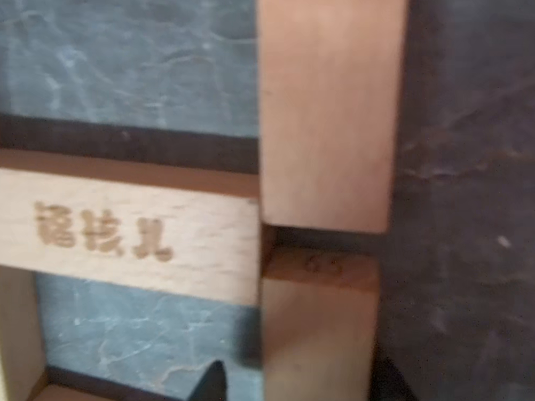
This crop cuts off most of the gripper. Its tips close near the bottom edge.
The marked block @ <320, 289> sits 3.6 cm from the gripper's fingertips.
